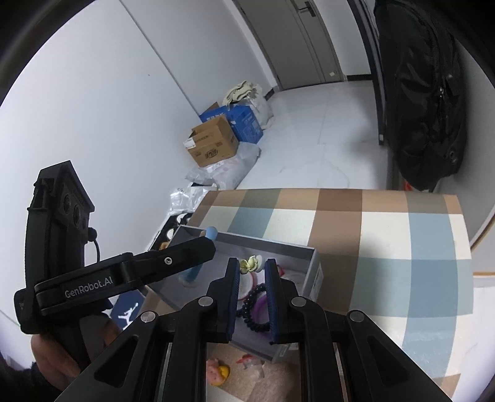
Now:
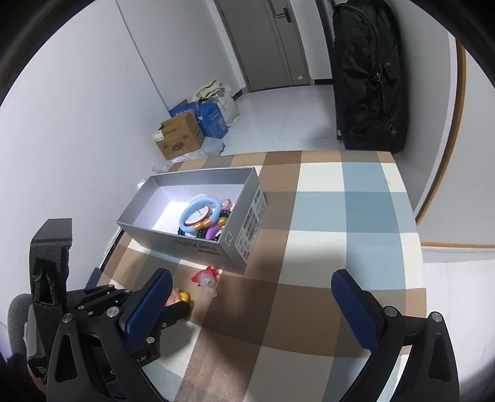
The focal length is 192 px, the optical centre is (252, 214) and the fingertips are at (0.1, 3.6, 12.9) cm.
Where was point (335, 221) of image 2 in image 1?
[399, 301]
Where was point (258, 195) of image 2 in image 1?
[317, 275]
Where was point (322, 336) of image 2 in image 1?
out of view
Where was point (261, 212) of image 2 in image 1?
[318, 289]
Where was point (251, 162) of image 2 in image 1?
[302, 203]
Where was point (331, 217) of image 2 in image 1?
[395, 296]
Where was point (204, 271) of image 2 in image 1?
[253, 358]
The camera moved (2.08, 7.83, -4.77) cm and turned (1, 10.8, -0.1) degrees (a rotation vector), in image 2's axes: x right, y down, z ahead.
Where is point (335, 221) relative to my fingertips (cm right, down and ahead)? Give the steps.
Match in image 1: (399, 301)
Lens distortion: too large to triangulate
Estimated depth ≈ 19.7 cm
Right of the camera ≈ 9.2 cm
Down from the camera ≈ 0.7 cm
Offset = (right, down, depth) - fingertips = (9.2, 0.7, 19.7) - (0.1, 3.6, 12.9) = (9.1, -2.9, 6.8) cm
Is that point where the fingertips would close? no
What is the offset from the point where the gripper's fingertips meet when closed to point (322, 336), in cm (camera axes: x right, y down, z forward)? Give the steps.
Match in image 1: out of view, so can't triangulate
Estimated depth ≈ 12.8 cm
Right of the camera ≈ 5.9 cm
Down from the camera ≈ 10.1 cm
Offset = (right, down, depth) - fingertips = (5.9, 10.1, 12.8) - (0.1, 3.6, 12.9) = (5.8, 6.5, -0.1) cm
Is that point where the fingertips would close? no
